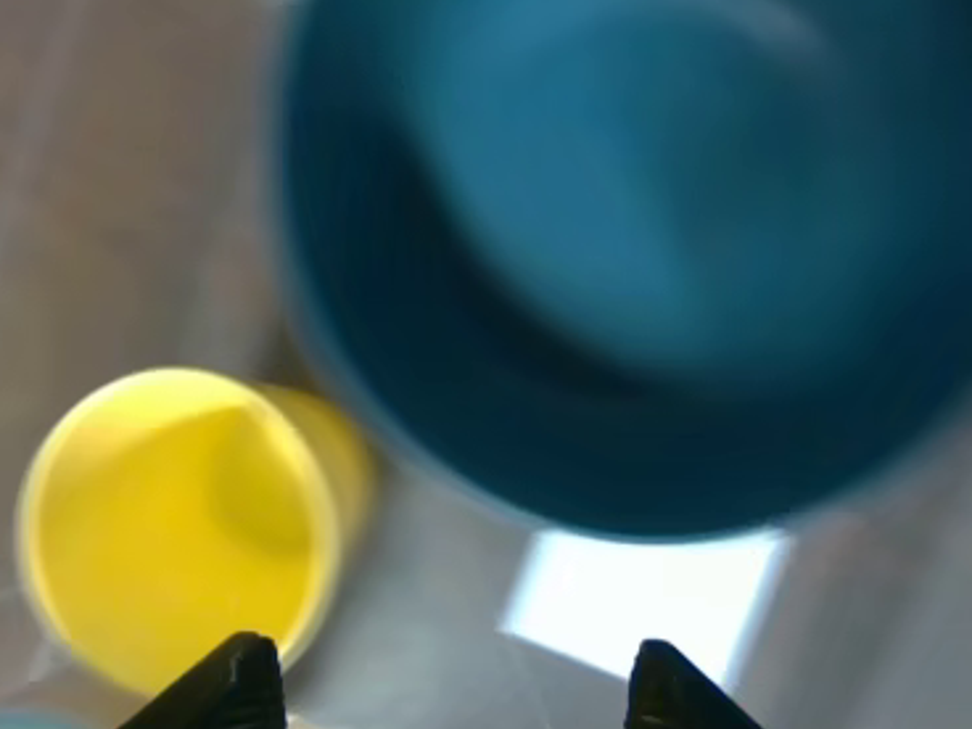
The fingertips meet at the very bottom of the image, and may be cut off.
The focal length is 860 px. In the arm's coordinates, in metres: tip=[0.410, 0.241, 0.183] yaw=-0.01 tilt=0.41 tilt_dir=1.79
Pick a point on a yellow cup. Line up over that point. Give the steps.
Yellow cup: pixel (236, 484)
Where the gripper would land: (502, 479)
Error right in the picture ≈ -0.084 m
Error up in the picture ≈ -0.001 m
Picture right, in the arm's axes = (cos(yaw), sin(yaw)) = (cos(-0.01), sin(-0.01)) = (1.000, -0.010)
Picture up, in the arm's axes = (-sin(yaw), cos(yaw)) = (0.010, 1.000)
Move = error right × picture right + error up × picture up = -0.084 × (1.000, -0.010) + (-0.001) × (0.010, 1.000) = (-0.084, 0.000) m
New position = tip + move = (0.410, 0.241) + (-0.084, 0.000) = (0.326, 0.241) m
Distance to move = √((-0.084)² + 0.000²) = 0.084 m
Already lined up (within 0.02 m)? 0.084 ≥ 0.02, so no
